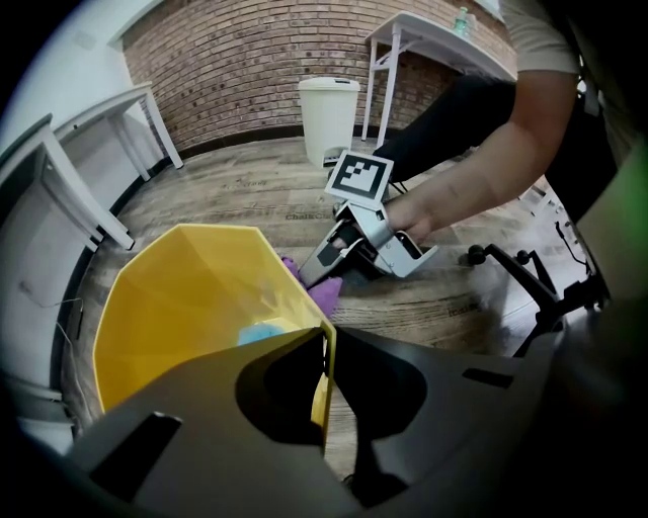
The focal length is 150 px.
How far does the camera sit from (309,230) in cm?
49.1

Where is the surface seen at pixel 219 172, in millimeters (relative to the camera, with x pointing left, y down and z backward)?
(636, -500, -758)

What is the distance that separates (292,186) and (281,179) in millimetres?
89

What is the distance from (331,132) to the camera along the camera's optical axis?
577 mm

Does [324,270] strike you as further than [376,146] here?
No

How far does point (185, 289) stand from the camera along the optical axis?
13.6 centimetres

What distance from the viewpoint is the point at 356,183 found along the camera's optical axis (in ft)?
0.52

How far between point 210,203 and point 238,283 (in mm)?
647

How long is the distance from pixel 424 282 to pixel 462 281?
15.4cm

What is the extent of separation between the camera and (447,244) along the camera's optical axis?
1.530 ft

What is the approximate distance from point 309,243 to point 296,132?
1.09m

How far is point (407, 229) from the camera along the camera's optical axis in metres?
0.18

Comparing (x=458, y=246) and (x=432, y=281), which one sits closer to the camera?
(x=432, y=281)

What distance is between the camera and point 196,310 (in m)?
0.14

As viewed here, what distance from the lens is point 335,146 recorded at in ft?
2.11

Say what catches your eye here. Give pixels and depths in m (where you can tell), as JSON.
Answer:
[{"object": "white bin", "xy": [326, 106]}, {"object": "cloth", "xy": [324, 294], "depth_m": 0.193}]

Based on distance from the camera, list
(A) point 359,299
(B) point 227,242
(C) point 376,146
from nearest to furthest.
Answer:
(B) point 227,242 < (A) point 359,299 < (C) point 376,146

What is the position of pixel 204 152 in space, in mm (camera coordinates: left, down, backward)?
(1077, -923, -1008)
